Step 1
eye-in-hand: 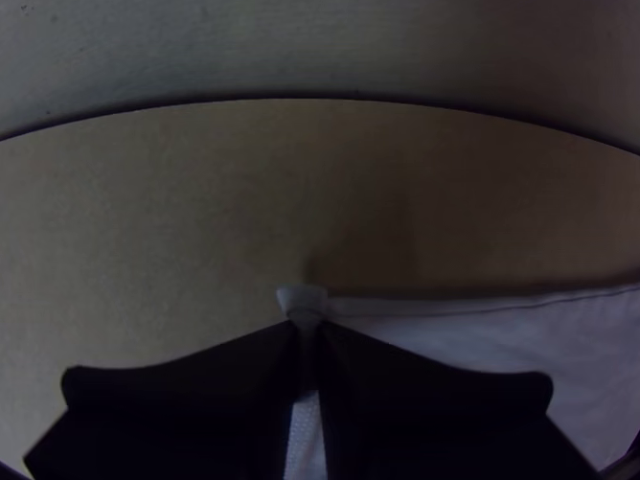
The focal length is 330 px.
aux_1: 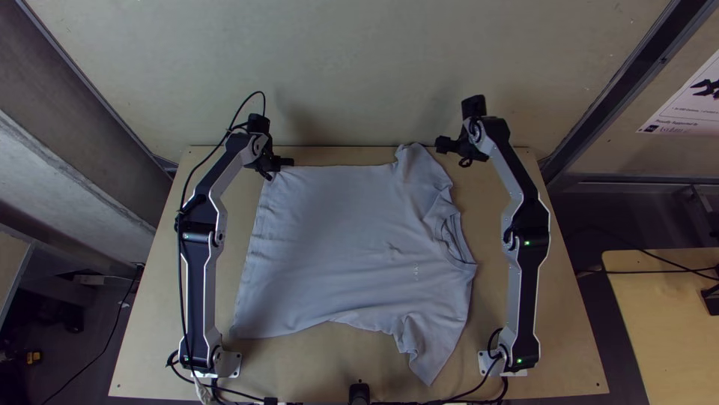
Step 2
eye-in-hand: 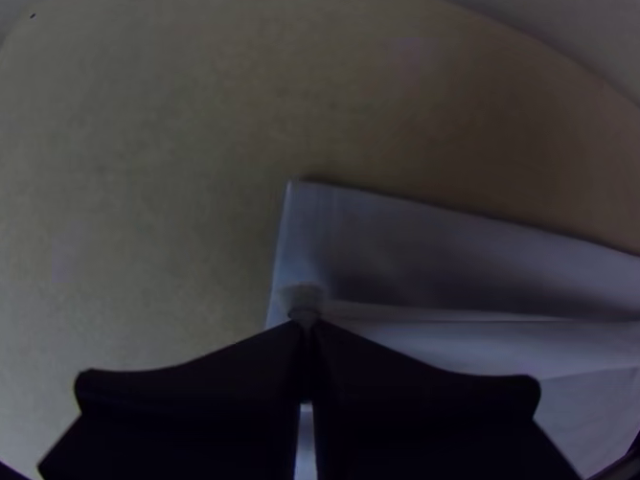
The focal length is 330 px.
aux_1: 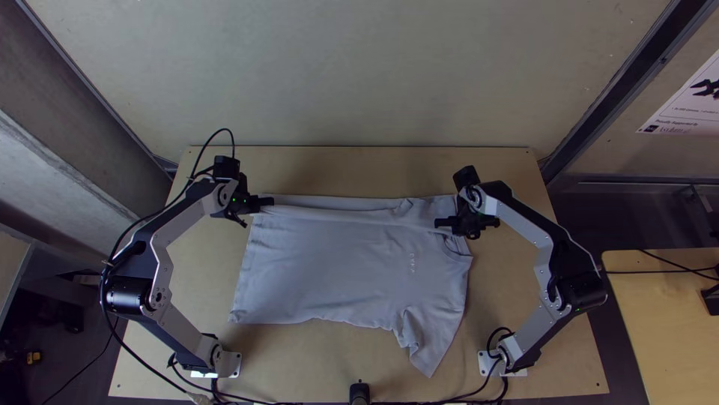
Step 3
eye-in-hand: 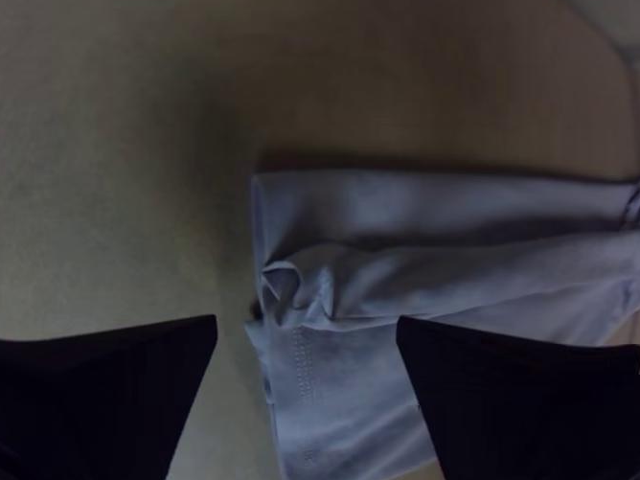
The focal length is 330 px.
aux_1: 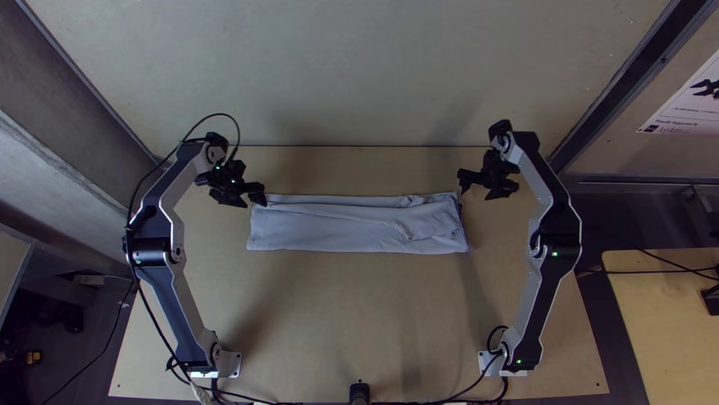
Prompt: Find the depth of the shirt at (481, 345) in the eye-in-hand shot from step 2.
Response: Around 5.9 in.

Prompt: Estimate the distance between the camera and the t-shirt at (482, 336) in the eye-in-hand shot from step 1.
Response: Around 4.8 in.

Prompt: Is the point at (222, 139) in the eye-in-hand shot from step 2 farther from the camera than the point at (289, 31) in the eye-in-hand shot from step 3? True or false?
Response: True.

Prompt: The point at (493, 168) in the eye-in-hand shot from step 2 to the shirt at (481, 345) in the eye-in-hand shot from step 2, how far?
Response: Around 4.3 in.

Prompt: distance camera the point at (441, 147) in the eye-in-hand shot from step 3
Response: Around 6.6 in.

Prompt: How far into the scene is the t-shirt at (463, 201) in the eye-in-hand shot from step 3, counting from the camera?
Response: Around 6.8 in.

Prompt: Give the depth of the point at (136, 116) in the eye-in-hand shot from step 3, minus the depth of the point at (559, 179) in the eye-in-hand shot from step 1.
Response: -1.2 in.

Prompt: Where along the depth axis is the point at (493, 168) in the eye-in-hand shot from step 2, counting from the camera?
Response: Around 7.3 in.

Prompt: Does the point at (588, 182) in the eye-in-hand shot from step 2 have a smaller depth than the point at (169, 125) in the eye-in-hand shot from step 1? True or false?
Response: False.

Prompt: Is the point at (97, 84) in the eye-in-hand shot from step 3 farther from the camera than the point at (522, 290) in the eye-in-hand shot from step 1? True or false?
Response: False.

